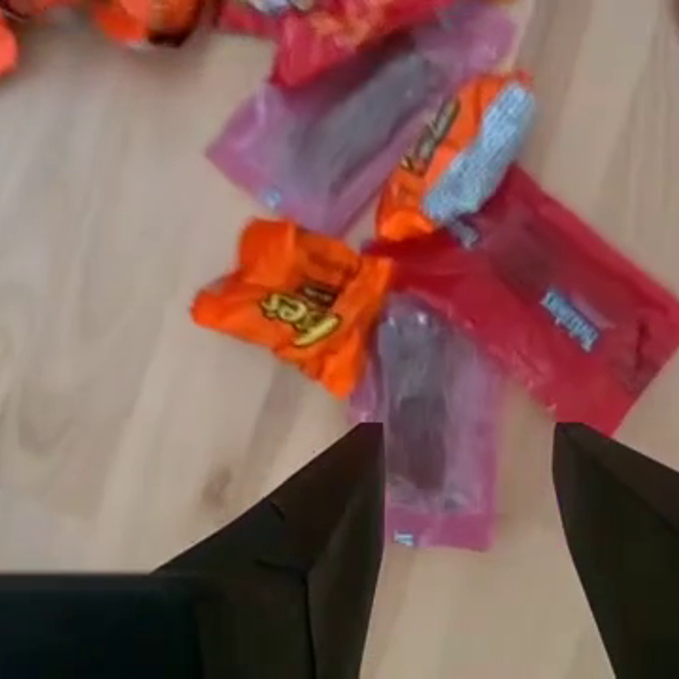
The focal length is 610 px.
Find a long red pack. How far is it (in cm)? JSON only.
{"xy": [579, 323], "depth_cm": 22.5}
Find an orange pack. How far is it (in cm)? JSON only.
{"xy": [298, 302], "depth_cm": 21.0}
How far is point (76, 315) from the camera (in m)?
0.230
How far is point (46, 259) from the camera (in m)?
0.230
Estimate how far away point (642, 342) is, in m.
0.228
